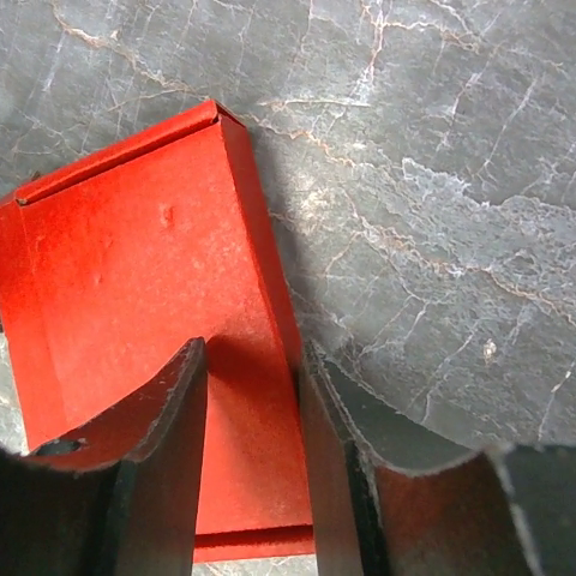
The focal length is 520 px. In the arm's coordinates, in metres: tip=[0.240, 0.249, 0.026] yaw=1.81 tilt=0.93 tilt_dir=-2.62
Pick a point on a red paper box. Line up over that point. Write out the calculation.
Red paper box: at (132, 243)
Where the gripper would land: (253, 347)
Offset right in the picture ≈ -0.041 m
Offset up in the picture ≈ 0.031 m
Picture right, in the arm's axes = (cos(yaw), sin(yaw)) = (cos(1.81), sin(1.81)) = (-0.237, 0.972)
Picture up, in the arm's axes = (-sin(yaw), cos(yaw)) = (-0.972, -0.237)
Move = offset right * picture right + offset up * picture up = -0.041 * (-0.237, 0.972) + 0.031 * (-0.972, -0.237) = (-0.020, -0.047) m
New position = tip + move = (0.240, 0.249) + (-0.020, -0.047) = (0.220, 0.202) m
Length of the move = sqrt((-0.020)^2 + (-0.047)^2) = 0.051 m
Lined up to begin with (within 0.02 m)? 0.051 >= 0.02, so no
